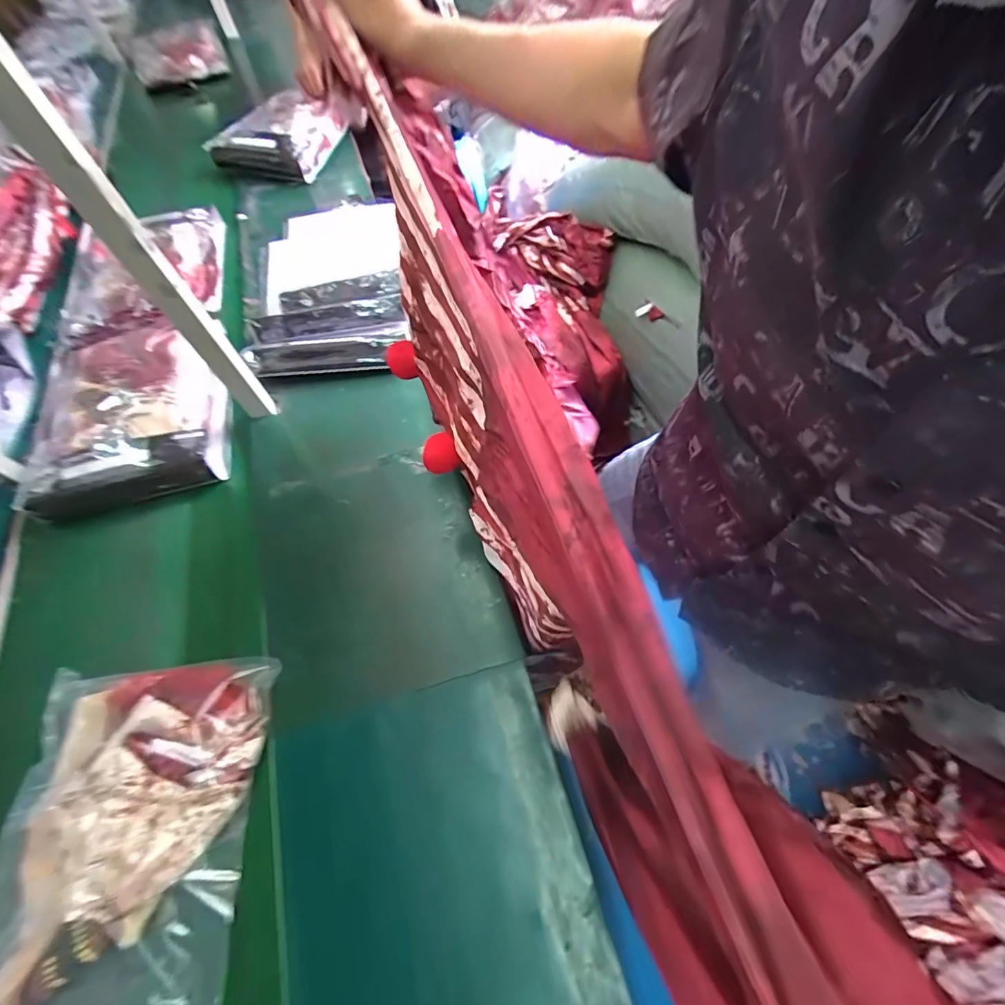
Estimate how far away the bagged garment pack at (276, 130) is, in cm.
133.0
